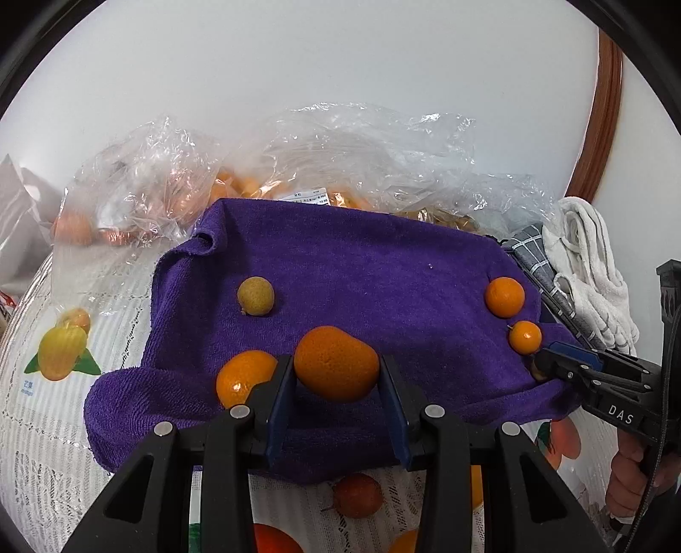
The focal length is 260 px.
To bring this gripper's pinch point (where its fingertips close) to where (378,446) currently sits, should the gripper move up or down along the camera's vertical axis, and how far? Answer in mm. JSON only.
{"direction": "down", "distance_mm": 30}

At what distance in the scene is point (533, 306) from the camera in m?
0.22

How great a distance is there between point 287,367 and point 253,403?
1.04 inches

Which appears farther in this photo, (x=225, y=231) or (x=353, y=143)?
(x=353, y=143)

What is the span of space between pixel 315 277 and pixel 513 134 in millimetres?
449

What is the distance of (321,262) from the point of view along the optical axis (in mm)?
228

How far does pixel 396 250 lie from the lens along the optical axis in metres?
0.27

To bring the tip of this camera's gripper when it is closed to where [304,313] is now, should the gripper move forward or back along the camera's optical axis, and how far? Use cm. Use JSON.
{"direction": "forward", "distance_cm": 5.1}

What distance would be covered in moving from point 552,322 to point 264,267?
0.29 metres

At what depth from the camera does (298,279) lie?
8.12 inches

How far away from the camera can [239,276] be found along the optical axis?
19.4cm

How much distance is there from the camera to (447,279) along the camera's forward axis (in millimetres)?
255

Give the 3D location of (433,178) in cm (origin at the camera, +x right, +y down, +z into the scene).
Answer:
(12.2, -14.7, 28.9)

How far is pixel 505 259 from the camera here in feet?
0.89

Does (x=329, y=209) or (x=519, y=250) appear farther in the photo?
(x=519, y=250)

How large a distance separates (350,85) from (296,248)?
0.23 metres

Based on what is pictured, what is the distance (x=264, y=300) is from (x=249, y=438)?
0.347 feet

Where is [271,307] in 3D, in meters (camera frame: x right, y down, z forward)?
(-0.043, 0.008, 0.169)

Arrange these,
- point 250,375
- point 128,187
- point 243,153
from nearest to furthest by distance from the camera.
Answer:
1. point 250,375
2. point 128,187
3. point 243,153

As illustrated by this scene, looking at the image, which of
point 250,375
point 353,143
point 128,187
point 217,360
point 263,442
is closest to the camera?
point 263,442

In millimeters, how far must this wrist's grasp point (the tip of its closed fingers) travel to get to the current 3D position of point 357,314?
66

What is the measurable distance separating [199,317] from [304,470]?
0.349ft

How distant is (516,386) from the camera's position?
6.56 inches

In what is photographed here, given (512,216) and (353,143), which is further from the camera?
(512,216)

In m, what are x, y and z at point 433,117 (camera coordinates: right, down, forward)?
(0.117, -0.216, 0.248)

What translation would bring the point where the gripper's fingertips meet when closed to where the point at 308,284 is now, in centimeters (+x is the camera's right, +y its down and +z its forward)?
(-2.2, -4.3, 7.3)

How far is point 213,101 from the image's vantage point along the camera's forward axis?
23.5cm
